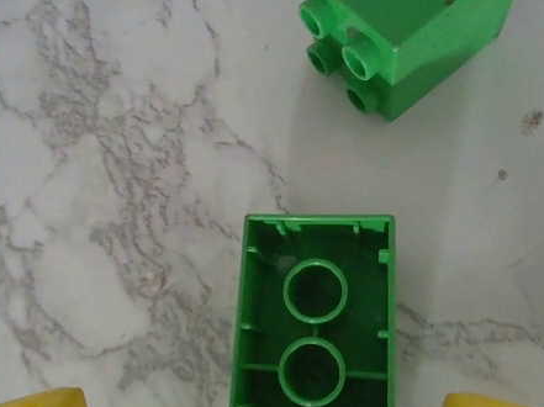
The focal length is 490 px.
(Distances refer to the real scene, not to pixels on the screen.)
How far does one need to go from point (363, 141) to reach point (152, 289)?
2.69 inches

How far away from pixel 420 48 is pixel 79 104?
0.103 m

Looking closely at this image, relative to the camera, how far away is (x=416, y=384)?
0.108 meters

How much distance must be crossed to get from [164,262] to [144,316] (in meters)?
0.015

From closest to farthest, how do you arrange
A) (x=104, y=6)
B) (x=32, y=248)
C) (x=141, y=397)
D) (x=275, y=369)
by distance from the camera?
1. (x=275, y=369)
2. (x=141, y=397)
3. (x=32, y=248)
4. (x=104, y=6)

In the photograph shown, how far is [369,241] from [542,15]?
0.269ft

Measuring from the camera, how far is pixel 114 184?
14.0 centimetres

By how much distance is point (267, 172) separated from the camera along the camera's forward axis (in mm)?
132

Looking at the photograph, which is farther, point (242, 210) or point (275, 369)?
point (242, 210)

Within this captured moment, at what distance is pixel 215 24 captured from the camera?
152mm

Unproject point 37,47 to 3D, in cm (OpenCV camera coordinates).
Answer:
(-7.9, -5.2, 16.3)

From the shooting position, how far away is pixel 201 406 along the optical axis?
0.115m

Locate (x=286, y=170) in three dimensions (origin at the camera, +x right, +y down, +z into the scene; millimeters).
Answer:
(4, -9, 131)

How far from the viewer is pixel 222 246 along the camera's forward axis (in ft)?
0.419

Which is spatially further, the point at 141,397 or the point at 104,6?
the point at 104,6

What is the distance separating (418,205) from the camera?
0.399 ft

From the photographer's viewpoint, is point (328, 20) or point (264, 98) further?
point (264, 98)

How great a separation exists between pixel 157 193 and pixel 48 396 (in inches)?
2.60

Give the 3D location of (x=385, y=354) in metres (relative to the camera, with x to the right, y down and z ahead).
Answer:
(0.023, 0.030, 0.095)

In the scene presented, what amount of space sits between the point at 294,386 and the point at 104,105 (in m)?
0.103

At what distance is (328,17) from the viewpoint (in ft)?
0.374

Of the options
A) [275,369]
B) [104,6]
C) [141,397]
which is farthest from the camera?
[104,6]

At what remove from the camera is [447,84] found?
13.1 cm
